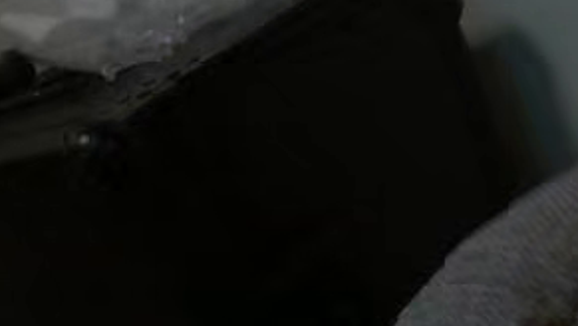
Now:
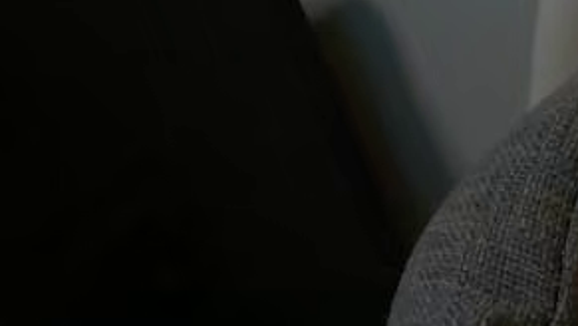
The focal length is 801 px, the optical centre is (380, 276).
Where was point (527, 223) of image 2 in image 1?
moved
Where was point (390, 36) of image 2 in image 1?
[546, 68]
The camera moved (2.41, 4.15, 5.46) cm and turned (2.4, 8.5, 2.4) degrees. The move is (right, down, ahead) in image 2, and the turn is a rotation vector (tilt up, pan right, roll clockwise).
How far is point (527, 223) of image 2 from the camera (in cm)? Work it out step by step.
Same point in image 1: it moved, so can't triangulate
Depth by eye ≈ 8.9 cm
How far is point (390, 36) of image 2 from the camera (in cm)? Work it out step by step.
Same point in image 1: (546, 68)
Lens distortion: small
With the camera's turn undone = (546, 68) rotated by (-2.4, -8.5, -2.4) degrees = (416, 103)
Parallax in y = 103 - 36 = 67 px
Pixels from centre = 103 - 276 = -173 px
Depth = (focal length * move down - pixels from centre * move ahead) / parallax = (801 * 4.15 - (-173) * 5.46) / 67 = (3324.15 - (-944.58)) / 67 = 4268.73 / 67 = 63.7 cm
